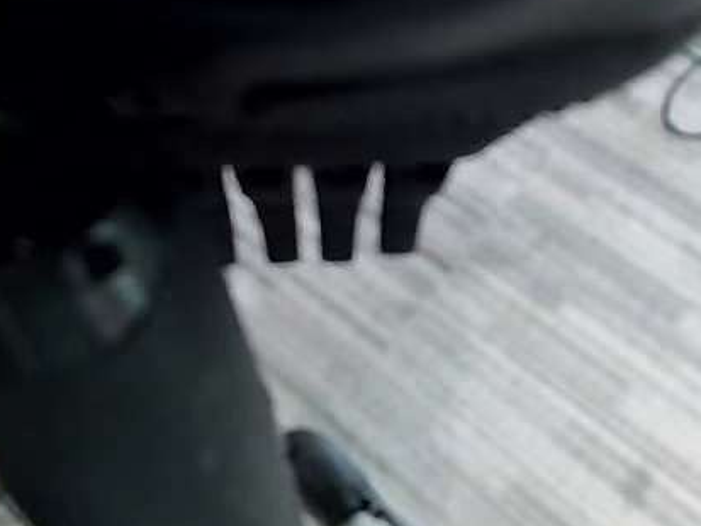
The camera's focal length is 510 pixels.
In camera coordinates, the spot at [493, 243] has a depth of 58.1 cm.
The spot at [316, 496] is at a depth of 50.4 cm.
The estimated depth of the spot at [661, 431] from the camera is 51.9 cm.
